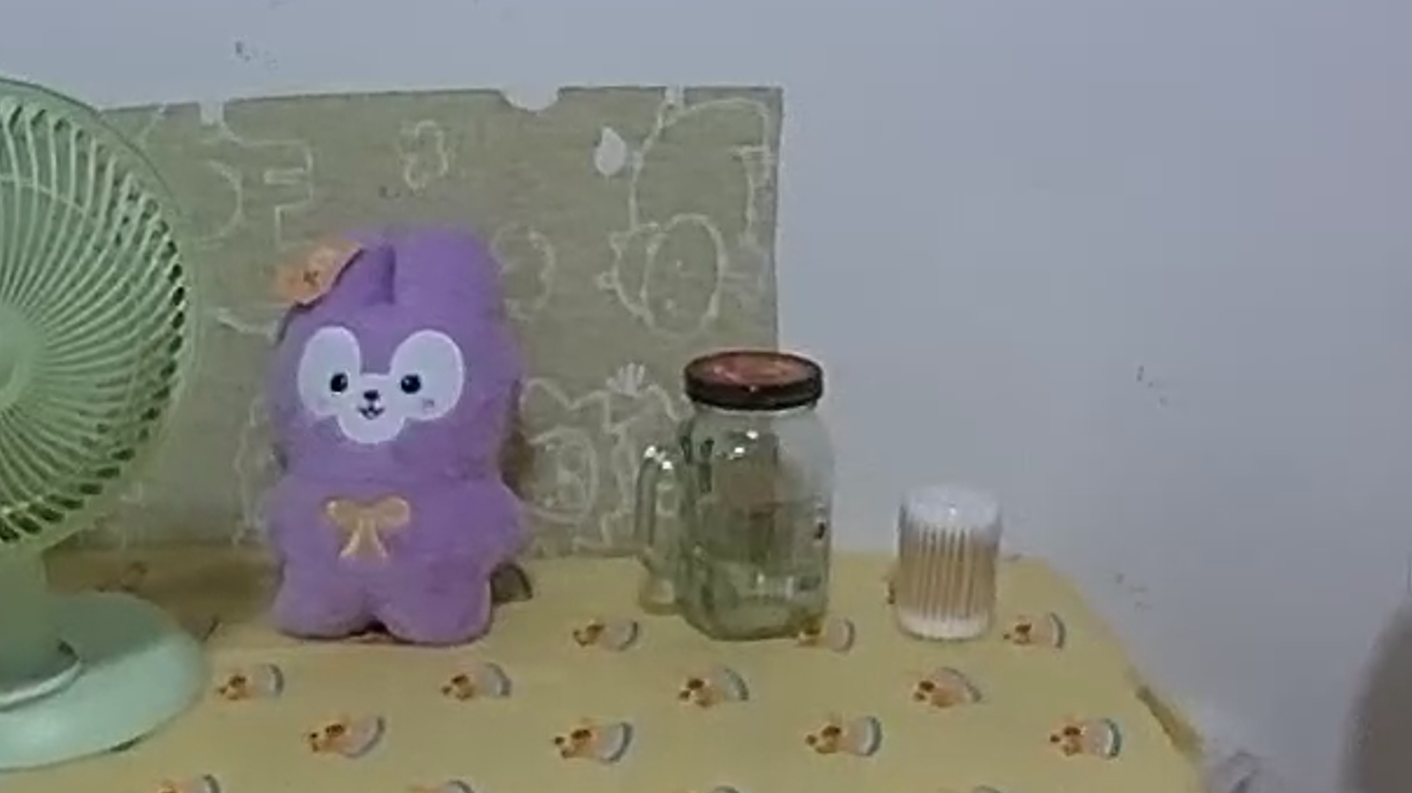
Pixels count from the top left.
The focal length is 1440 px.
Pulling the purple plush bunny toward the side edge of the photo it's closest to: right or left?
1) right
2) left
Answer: 2) left
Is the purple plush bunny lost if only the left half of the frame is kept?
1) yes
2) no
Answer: 2) no
